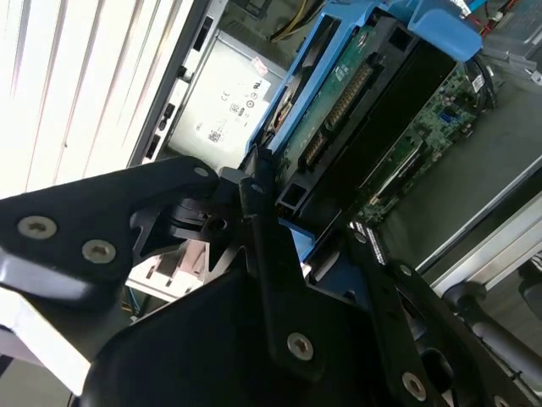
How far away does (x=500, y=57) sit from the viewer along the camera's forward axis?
0.324m

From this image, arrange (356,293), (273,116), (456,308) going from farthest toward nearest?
(456,308) > (273,116) > (356,293)

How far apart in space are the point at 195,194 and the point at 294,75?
0.363 ft

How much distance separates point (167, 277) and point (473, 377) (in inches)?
24.45

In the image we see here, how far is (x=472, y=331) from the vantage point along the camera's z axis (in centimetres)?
60.0

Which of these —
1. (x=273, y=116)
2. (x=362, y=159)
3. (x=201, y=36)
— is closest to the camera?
(x=362, y=159)

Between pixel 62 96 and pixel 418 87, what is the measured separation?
1.649ft

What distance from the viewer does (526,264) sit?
826 mm

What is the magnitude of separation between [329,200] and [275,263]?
5.1 cm

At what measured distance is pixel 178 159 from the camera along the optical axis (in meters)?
0.109

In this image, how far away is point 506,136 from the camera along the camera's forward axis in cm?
37.7

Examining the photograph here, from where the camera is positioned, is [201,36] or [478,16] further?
[478,16]

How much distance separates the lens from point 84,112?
47.4 cm

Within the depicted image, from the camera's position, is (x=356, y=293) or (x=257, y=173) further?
(x=257, y=173)

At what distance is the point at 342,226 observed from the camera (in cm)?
12.9

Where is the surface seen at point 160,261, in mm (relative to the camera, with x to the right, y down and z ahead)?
(-190, 104, 587)

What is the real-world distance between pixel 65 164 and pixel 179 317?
0.549m

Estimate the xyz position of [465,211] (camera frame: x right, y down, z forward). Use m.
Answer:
(0.218, 0.011, 0.370)

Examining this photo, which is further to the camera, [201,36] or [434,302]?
[201,36]

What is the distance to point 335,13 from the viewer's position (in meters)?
0.148

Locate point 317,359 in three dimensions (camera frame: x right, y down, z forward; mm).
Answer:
(9, 30, 64)

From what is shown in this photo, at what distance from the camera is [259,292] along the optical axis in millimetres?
75

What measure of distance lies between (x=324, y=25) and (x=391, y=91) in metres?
0.079
